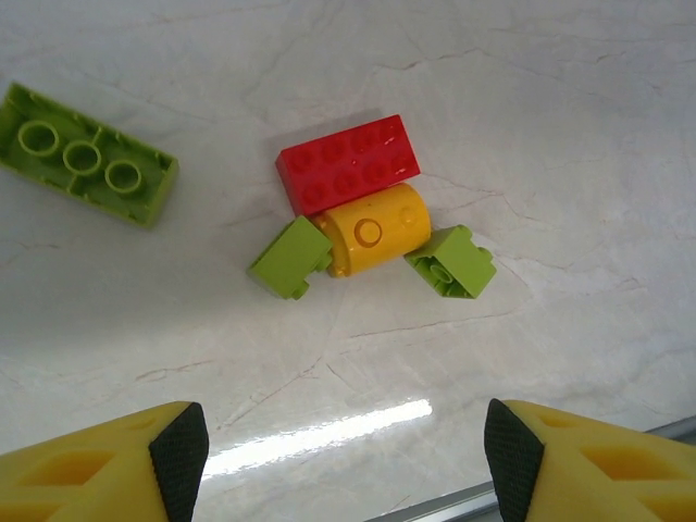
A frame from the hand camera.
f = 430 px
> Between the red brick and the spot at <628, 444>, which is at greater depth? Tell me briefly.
The red brick is the more distant one.
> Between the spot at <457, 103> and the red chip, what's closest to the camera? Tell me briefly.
I can't see the red chip here.
